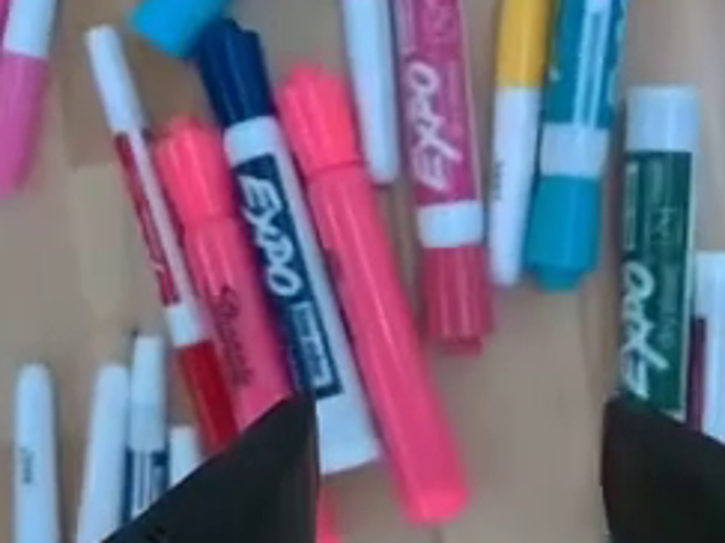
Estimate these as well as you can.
How far is the markers at (350, 171) from me, looking through this camera in inches? Just the number.
9.8
Estimate the camera's range to the surface at (126, 356). In inches, please. Just the number.
10.6
From where this photo was taken, how far away is the surface at (102, 264) in inches? Just the number.
10.7
The surface at (249, 228) is how far from the camera in inches? Just the number.
9.9
Please compute the straight-line distance between the surface at (105, 10) and the markers at (350, 171). In inches, please. Just the number.
3.4
Say the depth of the surface at (625, 67). In inches, please. Just the number.
10.0
Could you tell me how far apart the surface at (73, 365) and the surface at (120, 290) really are in inches? Just the number.
1.0
